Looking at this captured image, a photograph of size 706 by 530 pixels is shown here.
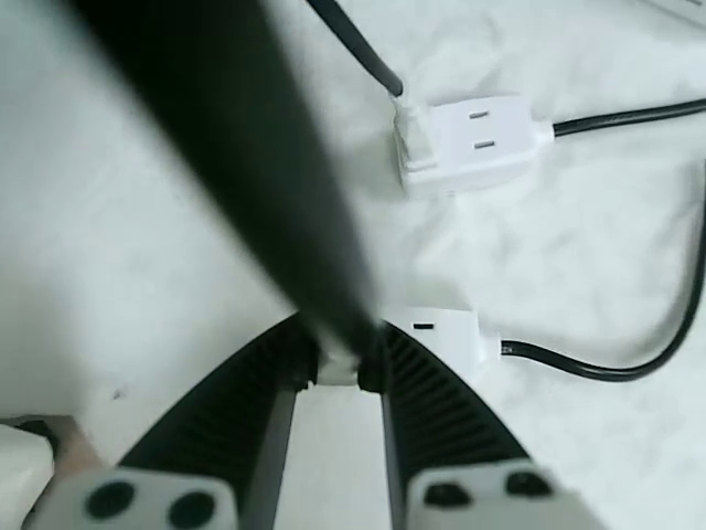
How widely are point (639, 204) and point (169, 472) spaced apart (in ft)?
0.58

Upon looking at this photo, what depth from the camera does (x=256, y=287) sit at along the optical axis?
7.97 inches

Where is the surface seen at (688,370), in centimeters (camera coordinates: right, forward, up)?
(11.1, 17.0, -3.6)

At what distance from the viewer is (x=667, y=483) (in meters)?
0.16

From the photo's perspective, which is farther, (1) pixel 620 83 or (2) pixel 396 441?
(1) pixel 620 83

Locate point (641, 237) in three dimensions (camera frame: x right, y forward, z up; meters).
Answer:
(0.101, 0.182, 0.010)

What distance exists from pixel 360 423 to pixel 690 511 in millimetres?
112

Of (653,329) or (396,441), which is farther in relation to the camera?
(653,329)

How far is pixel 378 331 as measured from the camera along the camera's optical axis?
0.13 metres

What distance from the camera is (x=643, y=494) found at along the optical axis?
0.538 feet

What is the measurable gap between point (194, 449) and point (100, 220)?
17.0 cm

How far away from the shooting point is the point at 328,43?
223mm

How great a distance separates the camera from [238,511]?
0.242ft

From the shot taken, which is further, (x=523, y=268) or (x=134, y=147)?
(x=134, y=147)

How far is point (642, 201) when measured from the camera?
185 mm

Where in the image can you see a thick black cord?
(221, 166)

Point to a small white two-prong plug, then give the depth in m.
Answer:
(337, 370), 0.131 m

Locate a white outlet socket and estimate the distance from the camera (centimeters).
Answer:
(474, 138), 19.9 centimeters

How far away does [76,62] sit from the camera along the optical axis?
24.4 centimetres

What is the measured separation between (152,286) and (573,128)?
18.2 centimetres
